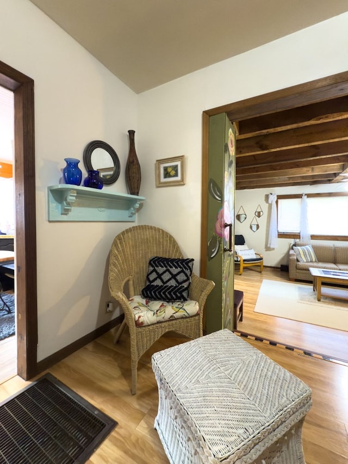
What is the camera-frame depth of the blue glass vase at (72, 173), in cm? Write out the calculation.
Edge pixels: (72, 158), (72, 185)
Physical size parallel to the image plane ≈ 19.6 cm
Size in the image = 185 - 158 = 27 px
Focal length ≈ 200 px
Distance from the camera = focal length × physical size / size in the image = 200 × 19.6 / 27 = 145.2 cm
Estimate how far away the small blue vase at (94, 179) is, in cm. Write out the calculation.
Edge pixels: (83, 183), (103, 183)
Physical size parallel to the image plane ≈ 16.3 cm
Size in the image = 103 - 83 = 20 px
Distance from the camera = focal length × physical size / size in the image = 200 × 16.3 / 20 = 163.0 cm
